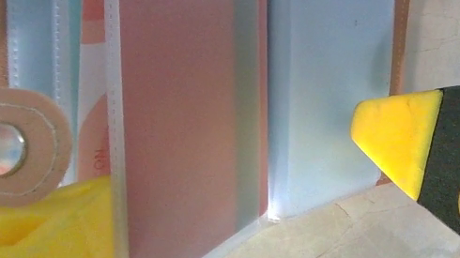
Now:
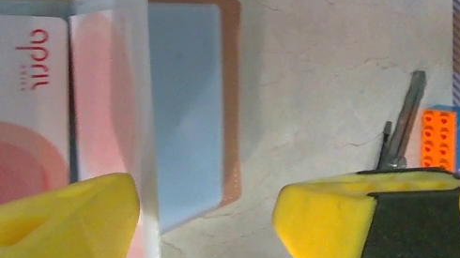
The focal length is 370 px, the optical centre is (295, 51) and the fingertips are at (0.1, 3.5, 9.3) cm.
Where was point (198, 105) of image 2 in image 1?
[370, 71]
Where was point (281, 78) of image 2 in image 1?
[441, 44]
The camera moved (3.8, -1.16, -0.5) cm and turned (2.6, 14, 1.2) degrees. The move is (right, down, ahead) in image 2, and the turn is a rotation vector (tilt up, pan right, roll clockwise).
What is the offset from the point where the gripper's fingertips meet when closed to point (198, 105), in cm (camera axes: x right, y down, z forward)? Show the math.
In image 1: (370, 71)
Lens distortion: small
Without the rotation = (370, 71) rotated by (-2.6, -14, -1.2) degrees = (279, 87)
Parallax in x = 279 − 198 = 81 px
Pixels from centre = 279 − 295 = -16 px
Depth = (focal length × move right − pixels from centre × move ahead) / parallax = (370 × 3.8 − (-16) × (-0.5)) / 81 = (1406 − 8) / 81 = 1398 / 81 = 17.3 cm
Right of the camera = (x − centre x) × depth / focal length = (198 − 295) × 17.3 / 370 = -4.5 cm
Down from the camera = (y − centre y) × depth / focal length = (105 − 51) × 17.3 / 370 = 2.5 cm
From the fingertips = (right, down, depth) − fingertips = (-4.5, 2.5, 17.3) − (0.1, 3.5, 9.3) = (-4.6, -1.0, 8.0) cm
Between the fingers? no
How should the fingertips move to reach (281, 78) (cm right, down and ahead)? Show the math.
In image 1: (441, 44)
Lens distortion: small
Without the rotation = (441, 44) rotated by (-2.6, -14, -1.2) degrees = (344, 59)
Parallax in x = 344 − 281 = 63 px
Pixels from centre = 344 − 295 = 49 px
Depth = (focal length × move right − pixels from centre × move ahead) / parallax = (370 × 3.8 − 49 × (-0.5)) / 63 = (1406 − (-24.5)) / 63 = 1430.5 / 63 = 22.7 cm
Right of the camera = (x − centre x) × depth / focal length = (281 − 295) × 22.7 / 370 = -0.9 cm
Down from the camera = (y − centre y) × depth / focal length = (78 − 51) × 22.7 / 370 = 1.7 cm
From the fingertips = (right, down, depth) − fingertips = (-0.9, 1.7, 22.7) − (0.1, 3.5, 9.3) = (-1.0, -1.8, 13.4) cm
Between the fingers? no
